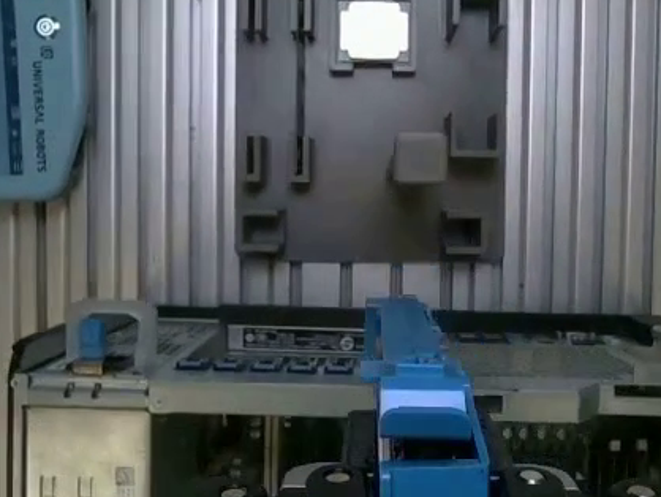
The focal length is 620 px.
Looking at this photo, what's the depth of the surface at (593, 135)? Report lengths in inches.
18.4in

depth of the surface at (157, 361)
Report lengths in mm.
359mm

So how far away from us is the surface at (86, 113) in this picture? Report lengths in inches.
18.3in

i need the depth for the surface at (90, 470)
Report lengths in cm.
33.5cm

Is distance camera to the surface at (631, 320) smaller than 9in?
no

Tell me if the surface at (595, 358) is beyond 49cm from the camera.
no

